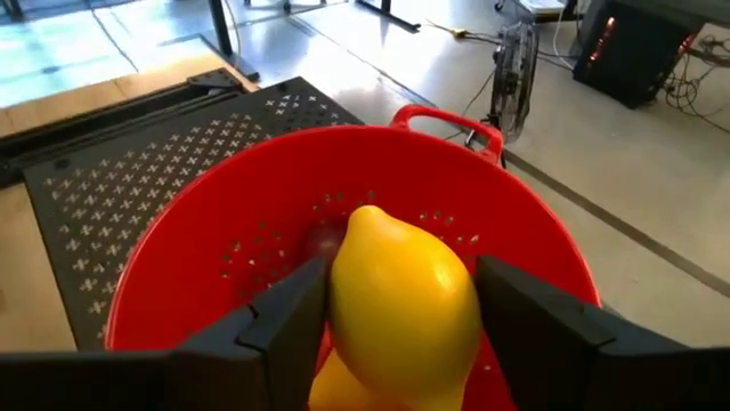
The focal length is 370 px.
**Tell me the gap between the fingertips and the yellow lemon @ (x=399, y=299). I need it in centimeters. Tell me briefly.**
The yellow lemon @ (x=399, y=299) sits 2 centimeters from the gripper's fingertips.

